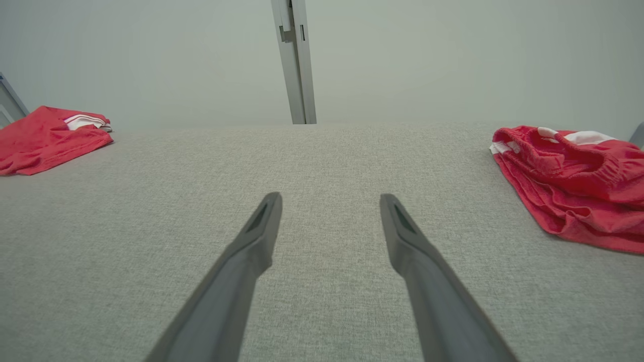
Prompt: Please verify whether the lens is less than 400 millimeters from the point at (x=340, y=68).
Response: No

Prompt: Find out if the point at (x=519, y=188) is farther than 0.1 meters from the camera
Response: Yes

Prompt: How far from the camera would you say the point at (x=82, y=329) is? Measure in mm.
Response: Looks like 177 millimeters.

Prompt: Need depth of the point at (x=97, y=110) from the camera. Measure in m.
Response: Close to 0.808 meters.

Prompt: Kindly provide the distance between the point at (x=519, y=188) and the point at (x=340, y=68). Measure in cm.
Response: About 53.3 centimeters.

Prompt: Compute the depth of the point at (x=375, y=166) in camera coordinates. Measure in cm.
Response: Looks like 29.9 centimeters.

